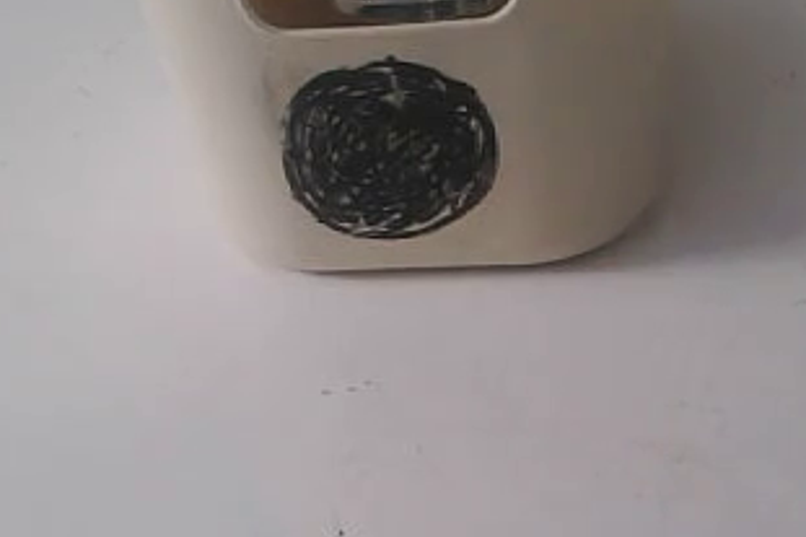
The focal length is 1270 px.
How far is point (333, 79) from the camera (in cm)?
37.5
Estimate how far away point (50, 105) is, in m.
0.564
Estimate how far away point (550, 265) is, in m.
0.427
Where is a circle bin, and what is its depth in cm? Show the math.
Pixel: (403, 50)
Endpoints: (169, 45), (669, 45)
Size in pixels = 669 - 169 = 500 px
Real size: about 15.3 cm
Depth = focal length * real size / size in pixels = 1270 * 15.3 / 500 = 38.9 cm
